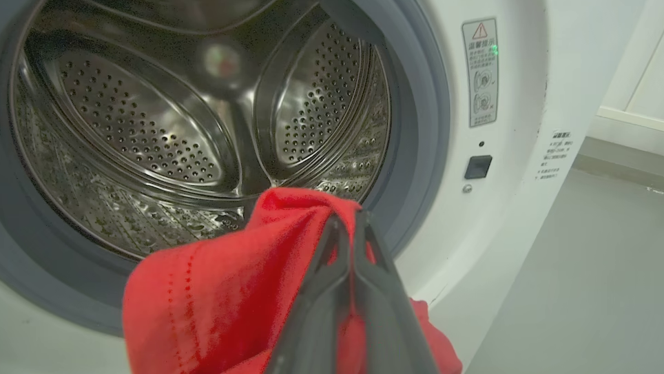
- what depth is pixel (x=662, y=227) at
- Approximately 40.3 inches.
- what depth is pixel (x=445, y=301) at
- Approximately 14.4 inches.
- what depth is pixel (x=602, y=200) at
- Approximately 45.5 inches.
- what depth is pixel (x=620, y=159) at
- Approximately 51.7 inches.
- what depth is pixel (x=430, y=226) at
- Approximately 13.0 inches.
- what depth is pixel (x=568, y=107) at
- Approximately 10.4 inches.
